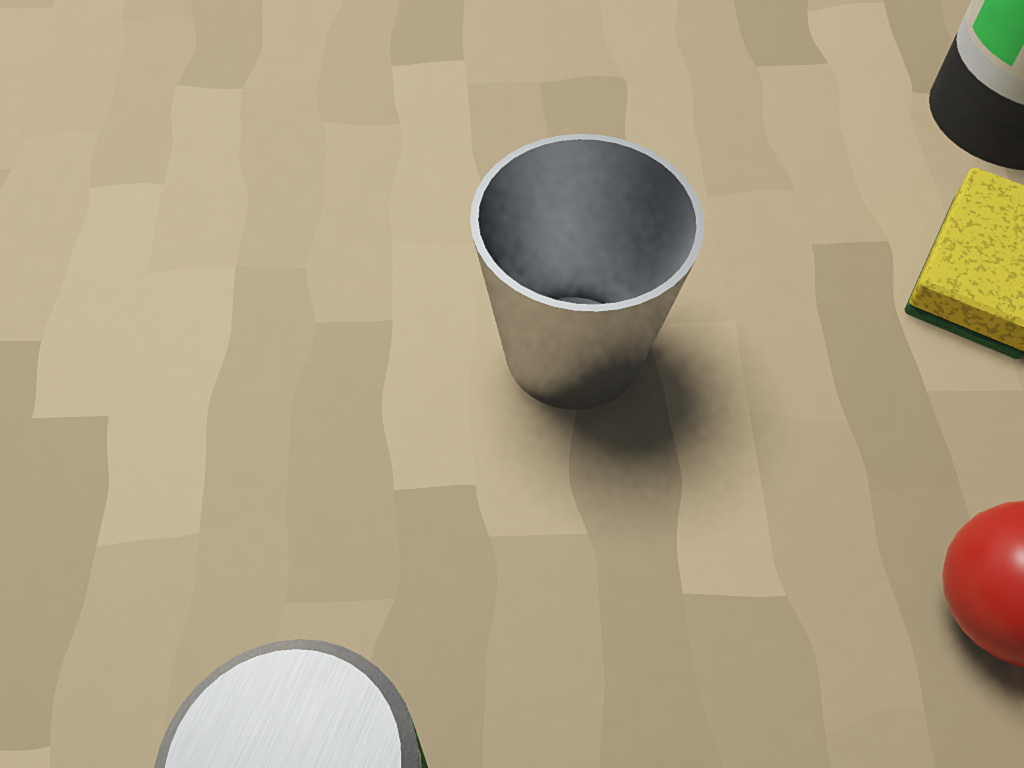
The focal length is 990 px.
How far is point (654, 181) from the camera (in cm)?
40.0
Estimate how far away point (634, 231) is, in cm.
42.4
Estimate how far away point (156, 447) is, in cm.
42.8
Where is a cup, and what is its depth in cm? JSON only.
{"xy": [583, 252], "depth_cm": 44.5}
